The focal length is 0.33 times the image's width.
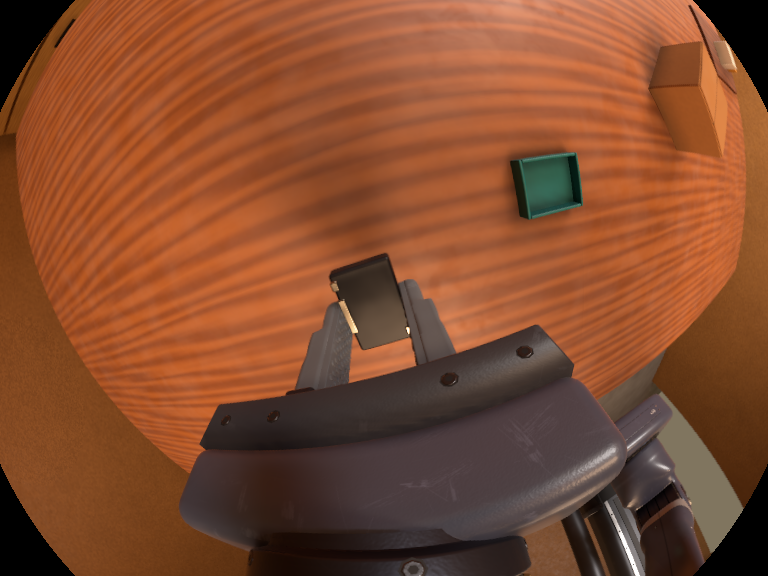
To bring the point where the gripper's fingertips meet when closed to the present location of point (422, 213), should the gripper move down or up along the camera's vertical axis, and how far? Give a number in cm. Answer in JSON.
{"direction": "up", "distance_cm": 6.9}

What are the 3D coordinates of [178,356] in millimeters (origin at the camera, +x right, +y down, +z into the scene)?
(-263, 88, 243)

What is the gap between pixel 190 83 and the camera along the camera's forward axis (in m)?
0.124

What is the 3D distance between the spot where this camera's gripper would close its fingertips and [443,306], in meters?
0.094

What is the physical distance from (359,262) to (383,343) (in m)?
0.053

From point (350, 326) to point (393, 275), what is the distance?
0.040 m

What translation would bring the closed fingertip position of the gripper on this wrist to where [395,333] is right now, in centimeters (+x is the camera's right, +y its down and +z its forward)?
(1.2, 1.7, -0.2)

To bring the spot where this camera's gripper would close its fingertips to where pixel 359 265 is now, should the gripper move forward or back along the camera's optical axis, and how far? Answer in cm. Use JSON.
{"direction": "back", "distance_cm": 2.1}

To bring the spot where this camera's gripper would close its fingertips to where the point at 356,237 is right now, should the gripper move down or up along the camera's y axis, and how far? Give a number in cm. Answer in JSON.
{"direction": "up", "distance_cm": 5.0}

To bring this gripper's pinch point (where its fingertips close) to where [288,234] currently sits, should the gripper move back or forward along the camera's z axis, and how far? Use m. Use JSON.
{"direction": "forward", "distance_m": 0.037}

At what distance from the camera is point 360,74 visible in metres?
0.142

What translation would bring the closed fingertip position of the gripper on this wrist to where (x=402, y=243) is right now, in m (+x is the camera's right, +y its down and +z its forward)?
(0.020, -0.046, 0.046)

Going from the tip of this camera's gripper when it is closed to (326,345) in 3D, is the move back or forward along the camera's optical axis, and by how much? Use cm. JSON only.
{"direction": "back", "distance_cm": 4.3}

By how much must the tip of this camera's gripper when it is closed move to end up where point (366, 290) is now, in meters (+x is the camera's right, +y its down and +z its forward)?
(-0.004, -0.009, -0.015)

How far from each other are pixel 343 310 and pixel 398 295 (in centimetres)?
3.2

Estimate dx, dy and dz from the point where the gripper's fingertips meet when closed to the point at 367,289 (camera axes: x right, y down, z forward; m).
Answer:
(-0.004, -0.009, -0.016)

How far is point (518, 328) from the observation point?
245 millimetres

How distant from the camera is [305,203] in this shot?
183mm

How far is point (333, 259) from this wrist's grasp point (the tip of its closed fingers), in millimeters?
69

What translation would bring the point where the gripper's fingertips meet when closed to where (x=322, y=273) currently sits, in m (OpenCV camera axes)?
(-0.046, -0.022, 0.053)
